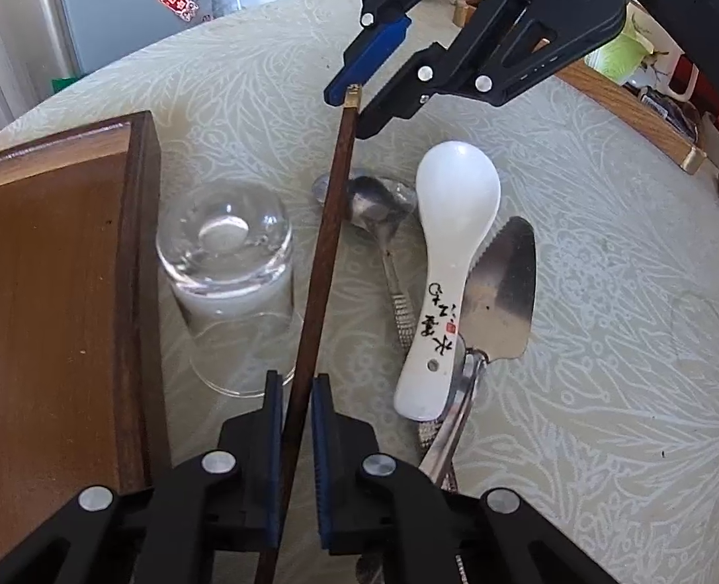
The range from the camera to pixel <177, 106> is 21.4 centimeters.
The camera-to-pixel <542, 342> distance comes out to 15.9 centimeters.
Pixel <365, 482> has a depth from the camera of 7.5 centimeters.
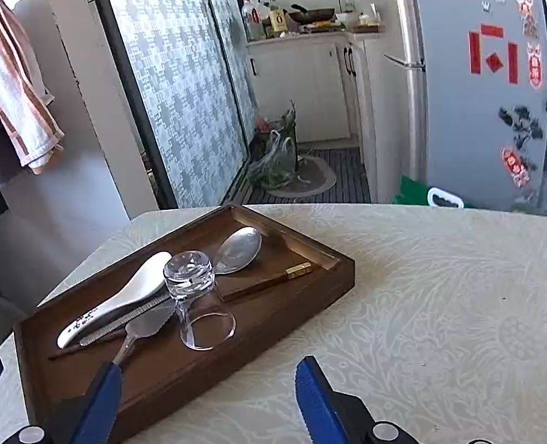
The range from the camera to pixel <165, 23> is 103.4 centimeters.
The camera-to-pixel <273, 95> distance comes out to 201.2 centimeters.
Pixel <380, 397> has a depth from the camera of 20.0 centimeters.
